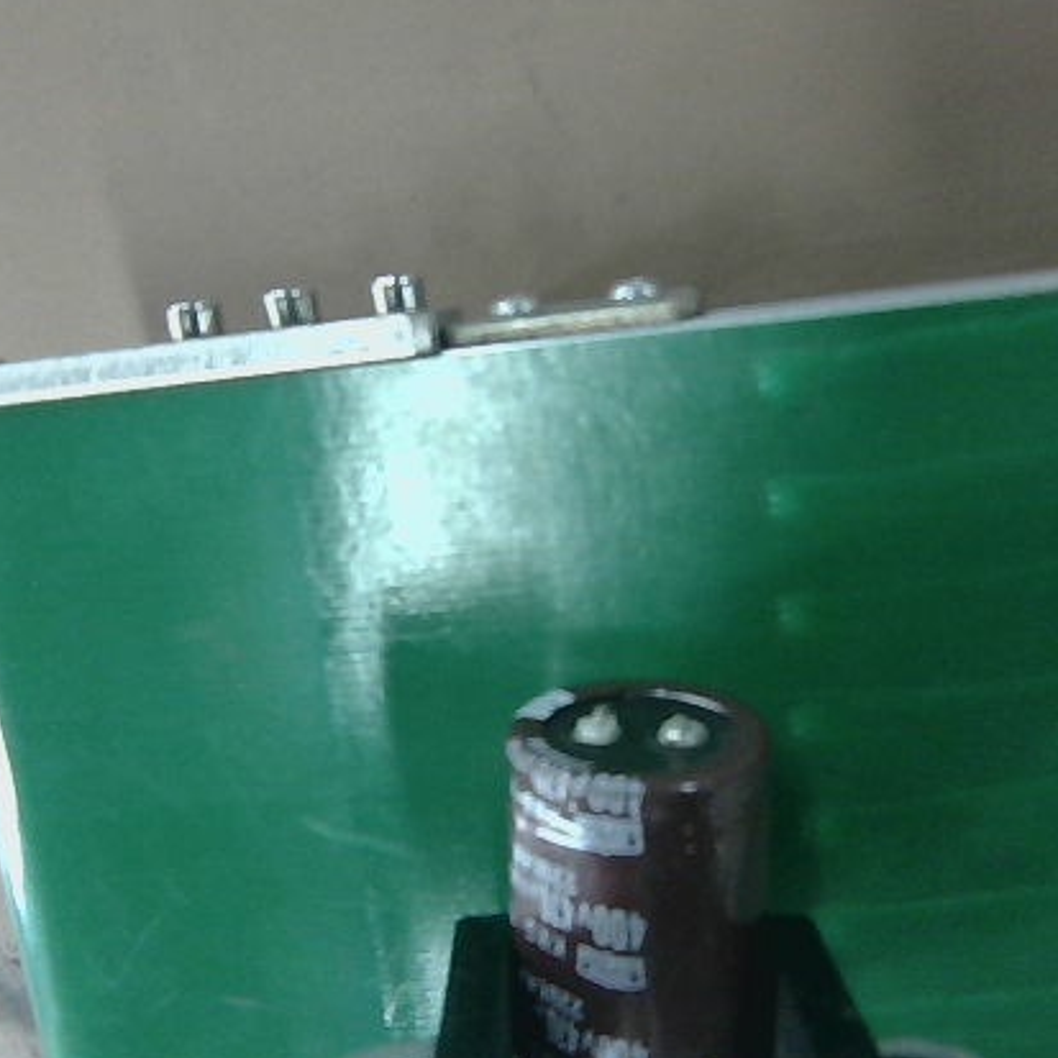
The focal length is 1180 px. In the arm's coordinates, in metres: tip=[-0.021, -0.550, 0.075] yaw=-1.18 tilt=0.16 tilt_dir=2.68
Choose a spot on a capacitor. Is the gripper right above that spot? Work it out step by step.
Capacitor: pixel (639, 777)
Going straight down, the gripper lands at: (631, 990)
Offset right in the picture: about 0.001 m
Offset up in the picture: about 0.040 m
Picture right, in the arm's axes = (cos(yaw), sin(yaw)) = (cos(-1.18), sin(-1.18)) = (0.381, -0.925)
Picture up, in the arm's axes = (-sin(yaw), cos(yaw)) = (0.925, 0.381)
Move = offset right * picture right + offset up * picture up = 0.001 * (0.381, -0.925) + 0.040 * (0.925, 0.381) = (0.037, 0.014) m
Target = tip + move = (-0.021, -0.550) + (0.037, 0.014) = (0.016, -0.536) m
Distance to move = sqrt(0.037^2 + 0.014^2) = 0.040 m
Lined up (within 0.02 m)? 0.040 >= 0.02, so no
